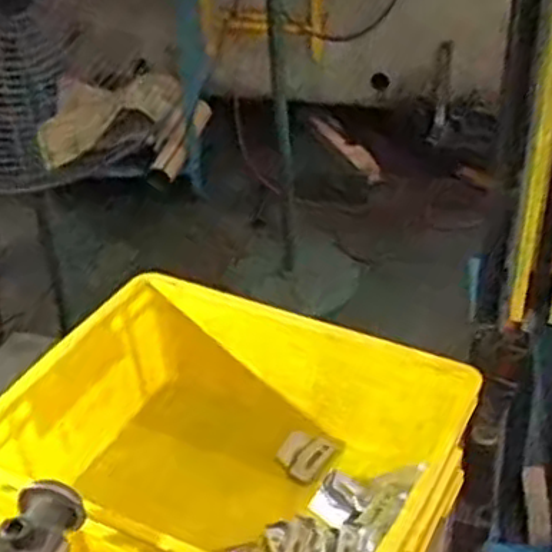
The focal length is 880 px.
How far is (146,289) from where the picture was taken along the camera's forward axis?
2.742 feet

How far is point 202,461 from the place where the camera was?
2.691ft

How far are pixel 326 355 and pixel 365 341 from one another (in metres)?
0.041

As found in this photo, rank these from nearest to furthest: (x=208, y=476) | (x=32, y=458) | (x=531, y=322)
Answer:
(x=32, y=458) < (x=208, y=476) < (x=531, y=322)

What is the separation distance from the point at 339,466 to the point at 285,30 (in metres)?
2.271

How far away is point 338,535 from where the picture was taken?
2.315 feet

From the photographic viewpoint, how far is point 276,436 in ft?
2.682

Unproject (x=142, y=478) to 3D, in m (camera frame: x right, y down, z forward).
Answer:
(-0.122, 0.185, 0.805)

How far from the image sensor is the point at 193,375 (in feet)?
2.889

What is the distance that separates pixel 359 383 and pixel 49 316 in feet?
6.626

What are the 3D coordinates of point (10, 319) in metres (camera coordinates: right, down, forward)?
(-0.820, 0.136, 2.760)

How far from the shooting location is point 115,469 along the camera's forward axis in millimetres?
804

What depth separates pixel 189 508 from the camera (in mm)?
781

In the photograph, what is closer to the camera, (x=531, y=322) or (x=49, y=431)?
(x=49, y=431)

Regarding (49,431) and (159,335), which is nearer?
(49,431)

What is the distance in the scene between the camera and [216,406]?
0.861m

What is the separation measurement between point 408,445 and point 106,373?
28.1 cm

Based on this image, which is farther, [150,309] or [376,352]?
[150,309]

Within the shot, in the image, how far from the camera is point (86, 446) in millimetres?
795

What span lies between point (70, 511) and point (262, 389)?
29.9 cm

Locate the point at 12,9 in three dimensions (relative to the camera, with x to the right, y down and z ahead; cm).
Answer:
(-48.3, -48.8, 165.9)

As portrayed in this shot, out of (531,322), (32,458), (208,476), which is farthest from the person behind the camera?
(531,322)

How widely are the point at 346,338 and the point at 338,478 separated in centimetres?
12.8
